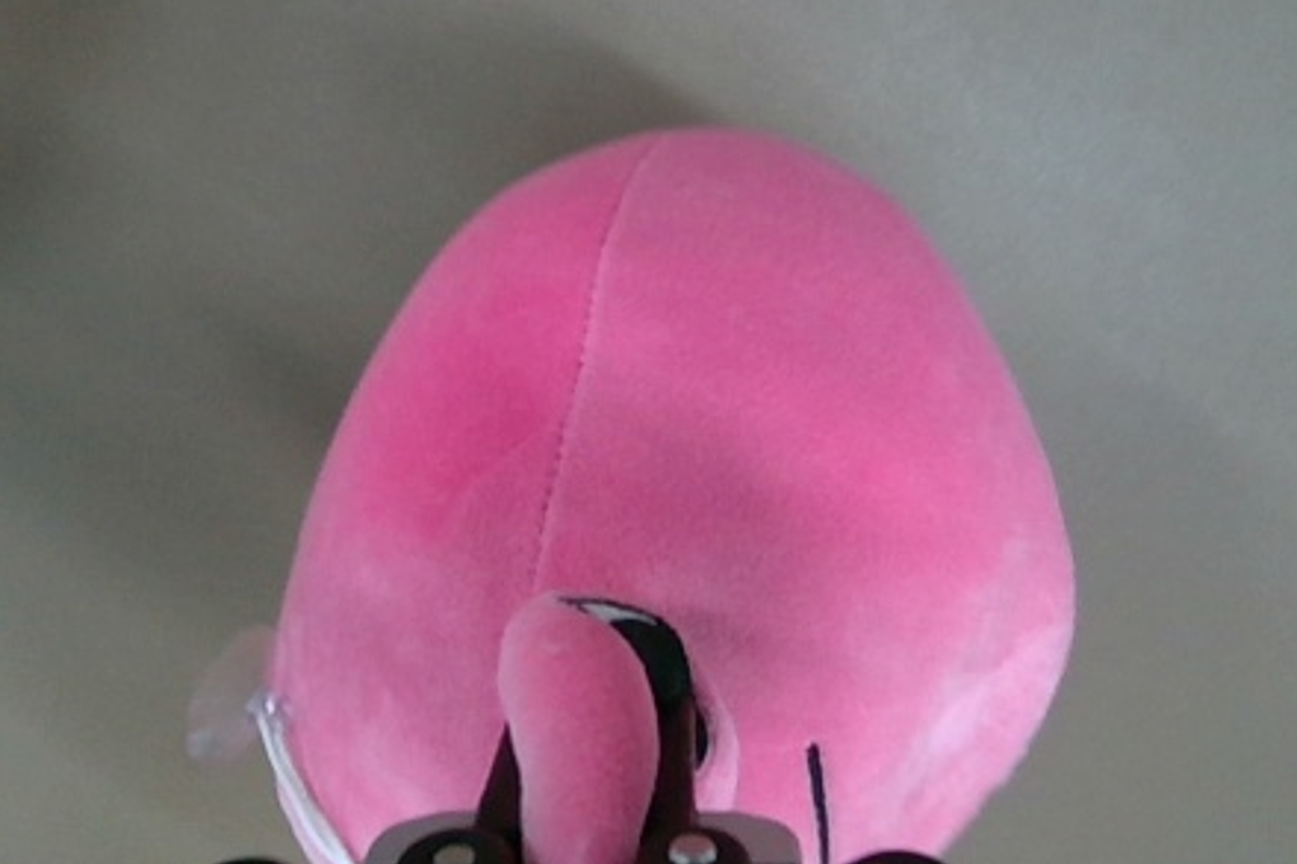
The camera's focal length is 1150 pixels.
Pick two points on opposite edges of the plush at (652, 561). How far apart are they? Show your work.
Real size ≈ 15.1 cm
Edges: (284, 778), (1001, 357)
Apparent size = √((1001 - 284)² + (778 - 357)²) = 831 px
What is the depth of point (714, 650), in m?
0.167
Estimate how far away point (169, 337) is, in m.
0.437
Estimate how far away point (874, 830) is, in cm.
19.2
